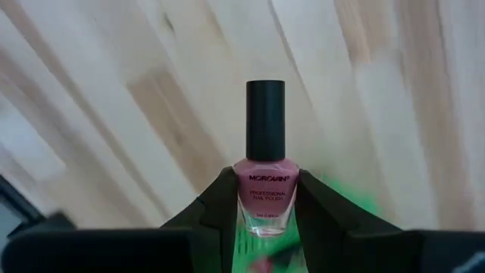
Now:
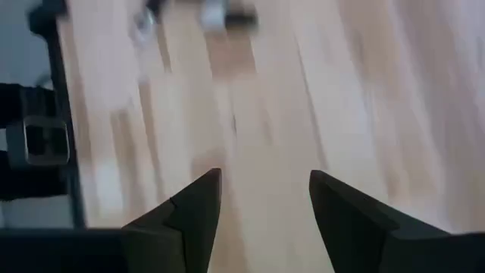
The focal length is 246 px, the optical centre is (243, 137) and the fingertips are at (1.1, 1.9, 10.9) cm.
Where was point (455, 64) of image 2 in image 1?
out of view
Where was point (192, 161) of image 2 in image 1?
[130, 85]
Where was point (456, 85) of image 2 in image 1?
out of view
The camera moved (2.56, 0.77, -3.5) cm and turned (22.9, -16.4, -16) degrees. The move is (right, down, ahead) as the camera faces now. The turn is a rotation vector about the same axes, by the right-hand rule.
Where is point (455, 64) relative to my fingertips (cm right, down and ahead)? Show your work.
Same point in image 1: out of view, so can't triangulate
Estimated depth ≈ 20.5 cm
Right of the camera ≈ 17.9 cm
Down from the camera ≈ -6.1 cm
Offset = (right, down, depth) - fingertips = (17.9, -6.1, 20.5) - (1.1, 1.9, 10.9) = (16.8, -8.0, 9.6) cm
Would the fingertips close on that exact spot? no
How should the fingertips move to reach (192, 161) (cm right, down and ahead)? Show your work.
Same point in image 1: (130, 85)
Lens distortion: small
Corrected for the turn = (130, 85) rotated by (-22.9, 16.4, 16) degrees = (212, 167)
Shift in x = 212 - 192 = 20 px
Pixels from centre = 212 - 243 = -31 px
Depth = (focal length * move right - pixels from centre * move ahead) / shift = (246 * 2.56 - (-31) * (-3.5)) / 20 = (629.76 - 108.5) / 20 = 521.26 / 20 = 26.1 cm
Right of the camera = (x - centre x) * depth / focal length = (192 - 243) * 26.1 / 246 = -5.4 cm
Down from the camera = (y - centre y) * depth / focal length = (161 - 137) * 26.1 / 246 = 2.5 cm
Offset = (right, down, depth) - fingertips = (-5.4, 2.5, 26.1) - (1.1, 1.9, 10.9) = (-6.5, 0.6, 15.2) cm
Would the fingertips close on that exact spot? no
